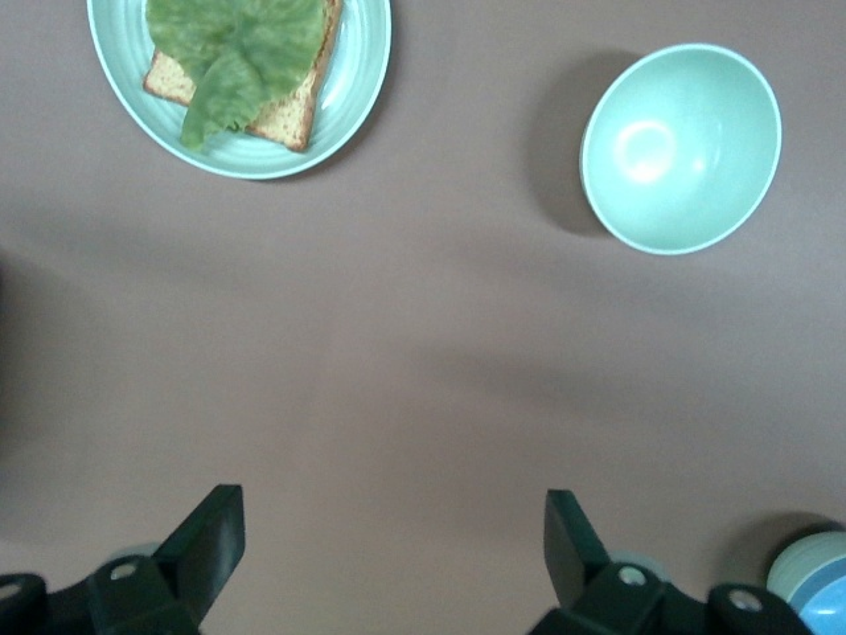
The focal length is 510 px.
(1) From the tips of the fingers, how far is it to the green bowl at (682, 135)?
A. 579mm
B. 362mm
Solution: B
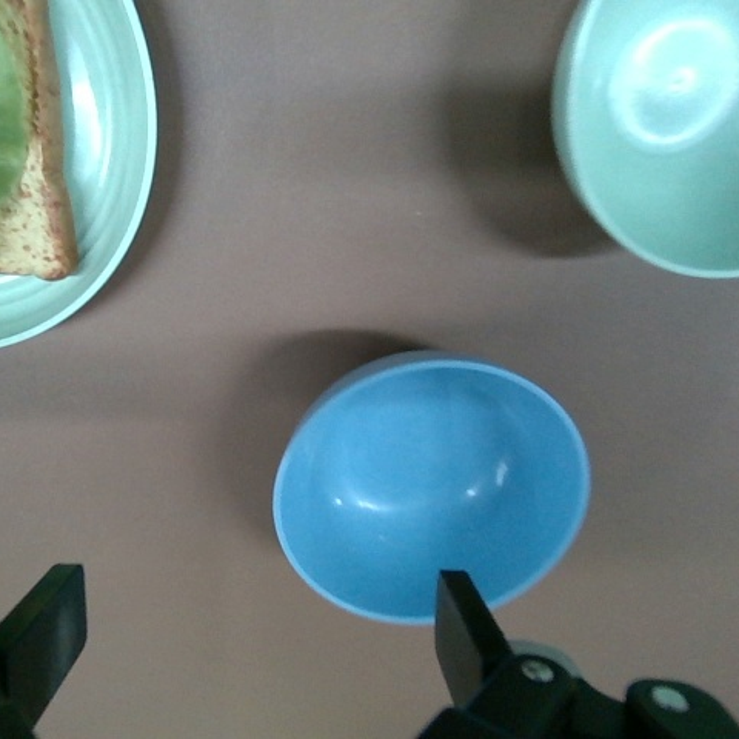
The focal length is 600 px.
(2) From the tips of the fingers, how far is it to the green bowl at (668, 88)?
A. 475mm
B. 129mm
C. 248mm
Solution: C
